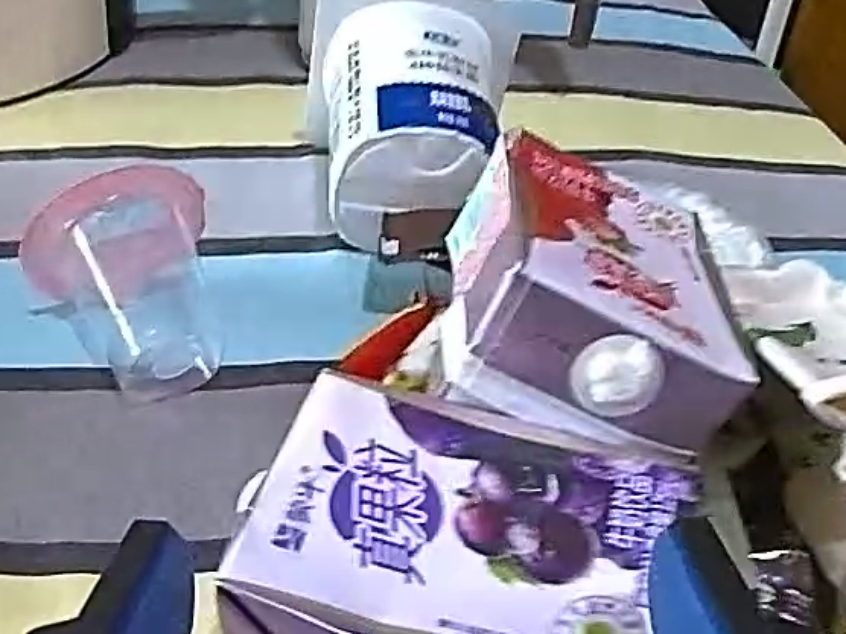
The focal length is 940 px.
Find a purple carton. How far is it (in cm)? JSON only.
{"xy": [434, 575], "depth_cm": 14.0}
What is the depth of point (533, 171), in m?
0.203
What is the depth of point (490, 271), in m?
0.165
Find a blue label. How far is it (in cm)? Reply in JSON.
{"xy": [451, 110], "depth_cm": 23.7}
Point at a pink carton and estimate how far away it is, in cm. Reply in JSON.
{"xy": [586, 288], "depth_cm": 15.7}
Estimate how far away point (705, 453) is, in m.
0.173
